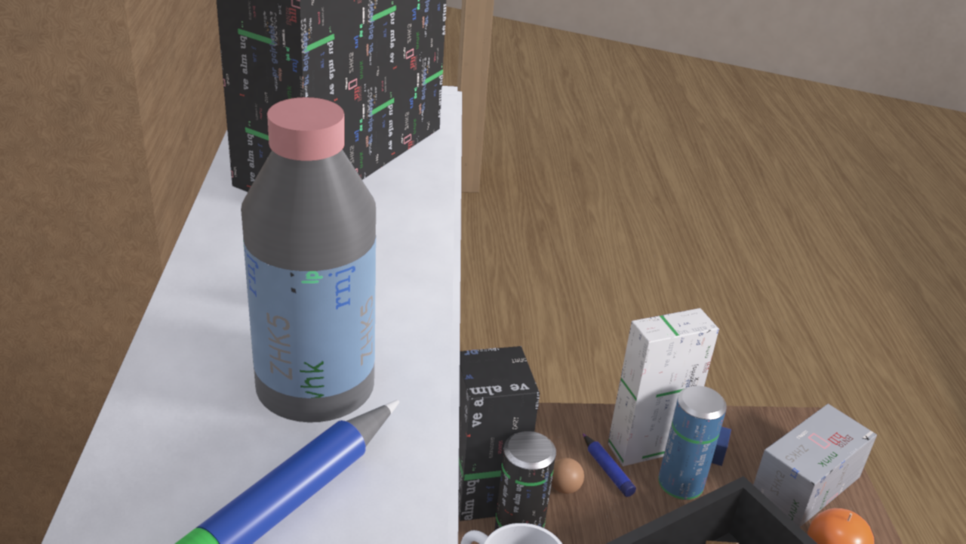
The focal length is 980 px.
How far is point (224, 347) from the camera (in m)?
0.486
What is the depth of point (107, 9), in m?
1.320
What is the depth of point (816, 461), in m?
1.092
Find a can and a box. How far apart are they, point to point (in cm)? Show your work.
Can: at (525, 480), depth ~ 98.1 cm
Box: at (658, 380), depth ~ 109.8 cm
Gap across the image ~ 17.7 cm
Depth gap = 109.8 - 98.1 = 11.7 cm
Distance = sqrt(gap across the image**2 + depth gap**2) = sqrt(17.7**2 + 11.7**2) = 21.2 cm
